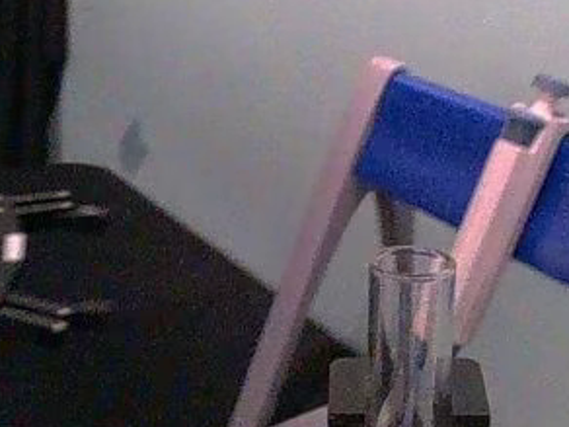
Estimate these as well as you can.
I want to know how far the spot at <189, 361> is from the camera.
63.3 centimetres

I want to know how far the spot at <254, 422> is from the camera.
49.9 centimetres

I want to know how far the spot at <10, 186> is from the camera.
92.1 centimetres

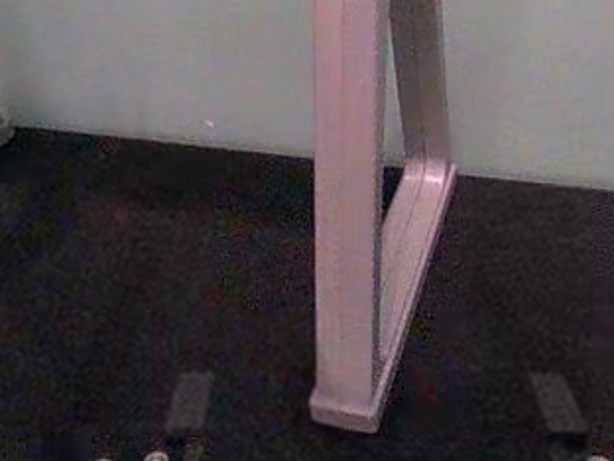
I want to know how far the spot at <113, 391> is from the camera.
32.2 centimetres

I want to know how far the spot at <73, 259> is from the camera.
39.2 centimetres

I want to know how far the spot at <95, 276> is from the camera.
37.9 centimetres

